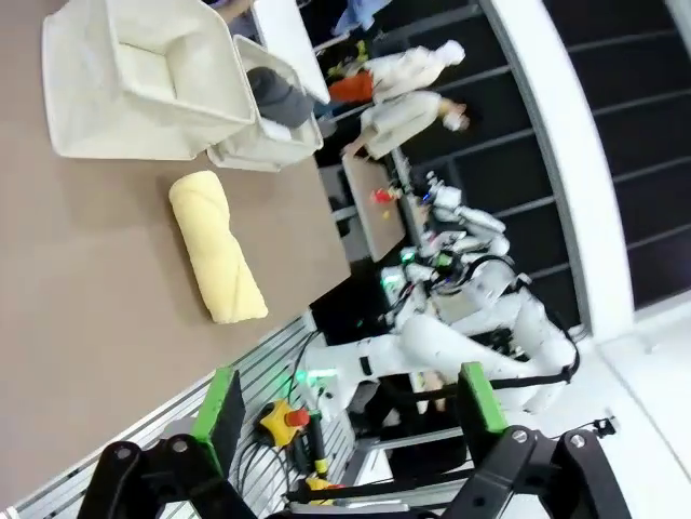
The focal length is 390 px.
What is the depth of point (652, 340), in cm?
330.1
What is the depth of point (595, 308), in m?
3.915
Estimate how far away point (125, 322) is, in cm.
39.0
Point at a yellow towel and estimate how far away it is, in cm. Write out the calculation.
Position in the image: (217, 261)
Endpoints: (187, 175), (240, 320)
Size in the image = √((240 - 187)² + (320 - 175)²) = 154 px
Physical size ≈ 21.0 cm
Distance = focal length · physical size / size in the image = 390 · 21.0 / 154 = 53.2 cm
